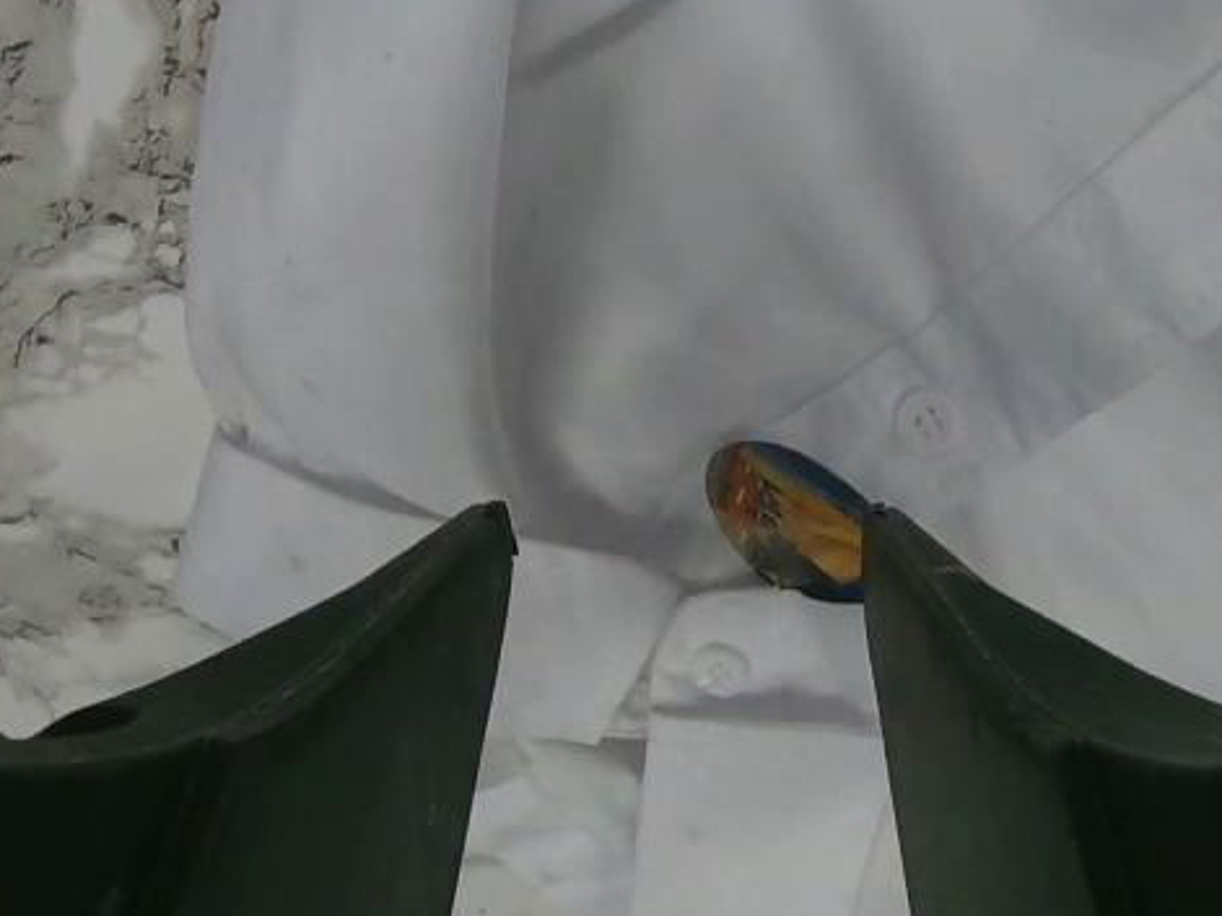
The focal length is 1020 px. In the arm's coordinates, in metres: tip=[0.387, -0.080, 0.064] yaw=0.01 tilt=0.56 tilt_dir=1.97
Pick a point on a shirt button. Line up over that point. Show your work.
Shirt button: at (930, 416)
Spot straight below the gripper: (735, 439)
Gap right in the picture ~ 0.033 m
Gap up in the picture ~ 0.004 m
Picture right, in the arm's axes = (cos(yaw), sin(yaw)) = (cos(0.01), sin(0.01)) = (1.000, 0.010)
Picture up, in the arm's axes = (-sin(yaw), cos(yaw)) = (-0.010, 1.000)
Move = gap right * picture right + gap up * picture up = 0.033 * (1.000, 0.010) + 0.004 * (-0.010, 1.000) = (0.033, 0.004) m
Goal = tip + move = (0.387, -0.080) + (0.033, 0.004) = (0.420, -0.076) m
Distance to move = sqrt(0.033**2 + 0.004**2) = 0.033 m
Lined up to begin with (within 0.02 m)? 0.033 >= 0.02, so no
